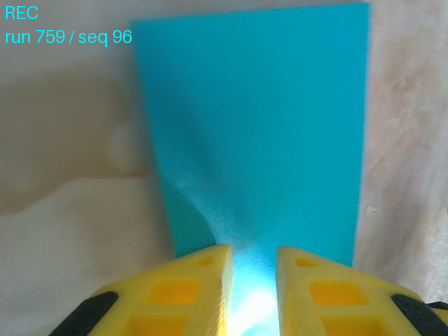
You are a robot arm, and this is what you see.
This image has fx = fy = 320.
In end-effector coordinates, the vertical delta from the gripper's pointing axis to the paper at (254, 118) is 4 cm up.
